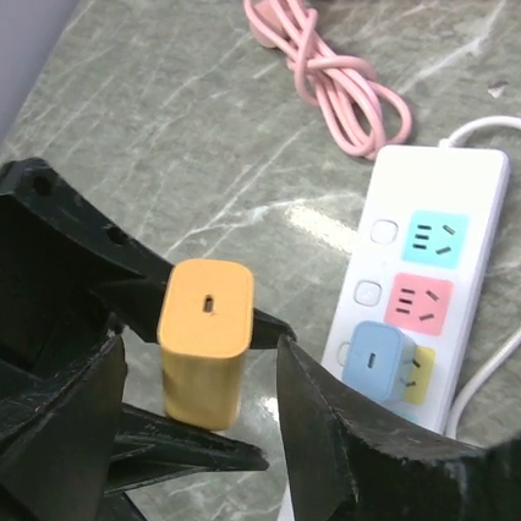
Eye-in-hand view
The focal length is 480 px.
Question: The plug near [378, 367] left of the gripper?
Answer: No

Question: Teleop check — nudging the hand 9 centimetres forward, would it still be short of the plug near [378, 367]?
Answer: No

